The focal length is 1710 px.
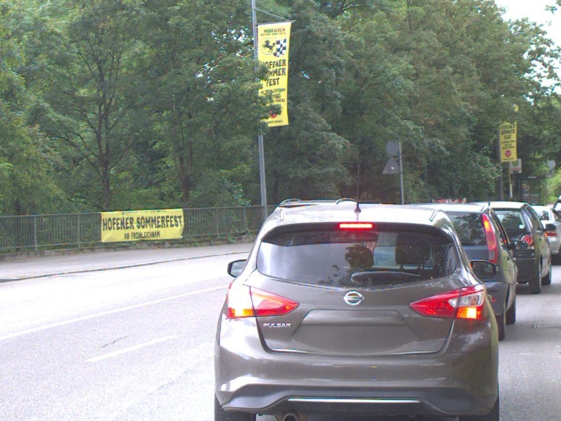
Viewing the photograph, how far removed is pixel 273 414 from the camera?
10.1m

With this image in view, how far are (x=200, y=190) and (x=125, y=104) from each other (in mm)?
3910

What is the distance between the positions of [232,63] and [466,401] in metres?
48.3

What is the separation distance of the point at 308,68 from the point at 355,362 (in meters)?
57.3

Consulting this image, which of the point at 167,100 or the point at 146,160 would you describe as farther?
the point at 146,160

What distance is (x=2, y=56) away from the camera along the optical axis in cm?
4667

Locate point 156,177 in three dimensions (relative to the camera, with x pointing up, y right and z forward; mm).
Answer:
(1304, -4894, 67452)

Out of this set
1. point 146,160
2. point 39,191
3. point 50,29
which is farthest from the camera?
point 146,160

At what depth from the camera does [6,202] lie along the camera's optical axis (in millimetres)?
51407

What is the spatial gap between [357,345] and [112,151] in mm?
47587

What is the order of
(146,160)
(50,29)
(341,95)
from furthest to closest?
(341,95) > (146,160) > (50,29)

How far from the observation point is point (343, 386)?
10.0m

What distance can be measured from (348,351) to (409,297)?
476 mm

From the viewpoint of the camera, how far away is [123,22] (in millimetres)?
55048

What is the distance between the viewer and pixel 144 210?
171 ft

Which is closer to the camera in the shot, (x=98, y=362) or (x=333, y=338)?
(x=333, y=338)

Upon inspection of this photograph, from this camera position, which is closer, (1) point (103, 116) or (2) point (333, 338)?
(2) point (333, 338)

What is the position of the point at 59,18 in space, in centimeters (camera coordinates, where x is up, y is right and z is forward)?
(604, -698, 5403)

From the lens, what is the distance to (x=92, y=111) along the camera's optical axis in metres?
56.0

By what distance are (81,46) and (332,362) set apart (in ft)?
145

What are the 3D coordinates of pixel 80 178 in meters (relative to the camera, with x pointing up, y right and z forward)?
(1.08, -6.70, 57.17)

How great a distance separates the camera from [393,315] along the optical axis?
33.2 feet

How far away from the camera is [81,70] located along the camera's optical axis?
186 ft
